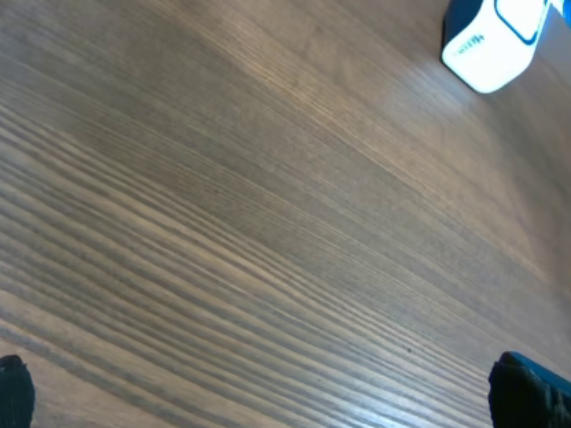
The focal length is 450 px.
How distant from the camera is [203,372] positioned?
235 millimetres

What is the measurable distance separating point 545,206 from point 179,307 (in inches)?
18.62

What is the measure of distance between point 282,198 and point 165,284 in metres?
0.104

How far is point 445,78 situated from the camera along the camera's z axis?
49.7 cm

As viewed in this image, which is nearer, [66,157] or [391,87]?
[66,157]

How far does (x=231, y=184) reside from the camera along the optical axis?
0.285m

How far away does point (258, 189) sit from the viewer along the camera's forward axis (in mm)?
297

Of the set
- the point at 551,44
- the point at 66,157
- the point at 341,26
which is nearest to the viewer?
the point at 66,157

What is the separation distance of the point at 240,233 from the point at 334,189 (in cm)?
9.4

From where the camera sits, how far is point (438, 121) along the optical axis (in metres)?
0.458

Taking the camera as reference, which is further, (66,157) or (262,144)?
(262,144)

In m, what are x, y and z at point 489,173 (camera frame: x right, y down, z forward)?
(0.216, -0.043, 0.484)

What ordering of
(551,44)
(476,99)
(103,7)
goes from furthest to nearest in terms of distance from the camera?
(551,44) > (476,99) > (103,7)

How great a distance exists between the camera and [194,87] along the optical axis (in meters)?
0.293

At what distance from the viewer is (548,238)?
1.687 ft

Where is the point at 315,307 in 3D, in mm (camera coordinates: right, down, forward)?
(19, 62, 292)

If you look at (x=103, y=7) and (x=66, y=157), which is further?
(x=103, y=7)

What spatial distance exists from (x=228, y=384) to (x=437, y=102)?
1.190 feet

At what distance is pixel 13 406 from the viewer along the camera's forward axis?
0.277 feet

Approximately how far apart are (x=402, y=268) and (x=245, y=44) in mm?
210

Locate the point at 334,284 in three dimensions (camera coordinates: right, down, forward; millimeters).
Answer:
(33, 49, 307)

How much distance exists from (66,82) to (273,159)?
138 mm

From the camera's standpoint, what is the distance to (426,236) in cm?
38.4
